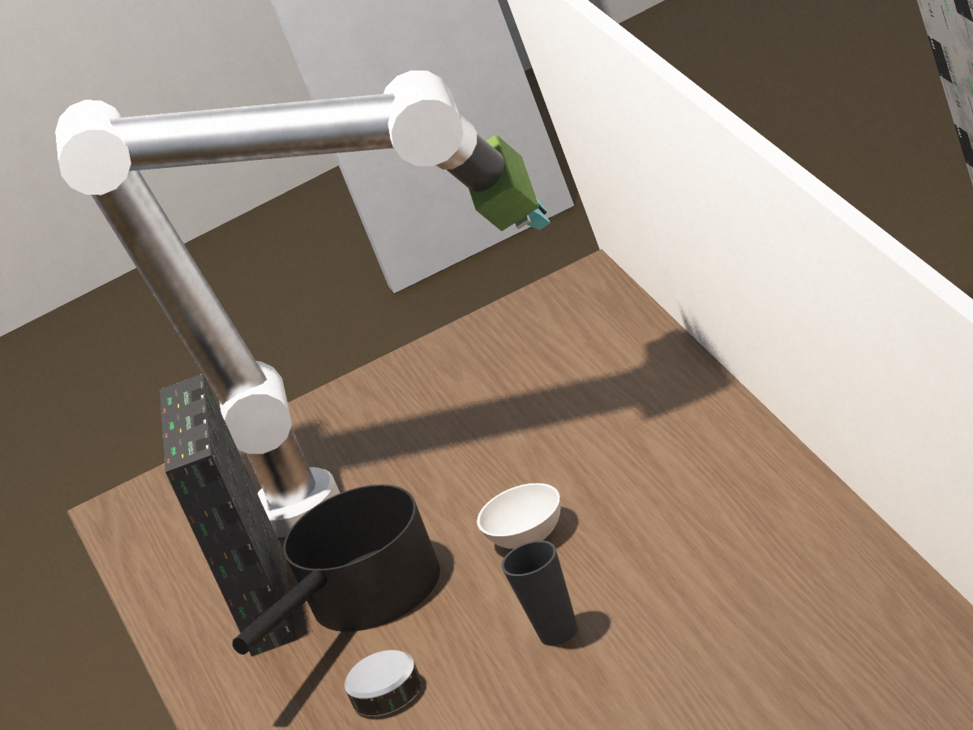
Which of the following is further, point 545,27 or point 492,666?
point 545,27

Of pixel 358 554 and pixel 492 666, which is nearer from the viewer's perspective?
pixel 492 666

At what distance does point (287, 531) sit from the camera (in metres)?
4.019

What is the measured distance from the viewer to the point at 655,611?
3615 mm

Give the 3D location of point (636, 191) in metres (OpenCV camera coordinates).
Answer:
(0.191, -0.221, 4.026)

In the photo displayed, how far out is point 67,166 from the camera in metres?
3.756

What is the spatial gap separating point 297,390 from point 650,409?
181.7cm

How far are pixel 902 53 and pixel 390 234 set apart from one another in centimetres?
105.1

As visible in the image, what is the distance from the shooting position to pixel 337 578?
3.749 metres

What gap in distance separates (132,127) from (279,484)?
52.3 centimetres

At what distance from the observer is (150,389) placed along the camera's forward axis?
592.6cm

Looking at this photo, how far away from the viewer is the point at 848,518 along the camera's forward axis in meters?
3.642

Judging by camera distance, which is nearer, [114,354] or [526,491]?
[526,491]

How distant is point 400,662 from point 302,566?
27.2cm

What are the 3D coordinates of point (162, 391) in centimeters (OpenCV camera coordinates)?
(-39.5, 3.2, 386.2)

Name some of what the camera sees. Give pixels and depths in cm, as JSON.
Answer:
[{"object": "can", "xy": [383, 683], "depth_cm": 361.4}, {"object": "bowl", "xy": [520, 515], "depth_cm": 386.6}]

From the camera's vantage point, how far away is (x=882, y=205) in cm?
557.6

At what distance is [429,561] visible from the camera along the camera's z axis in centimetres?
380.8
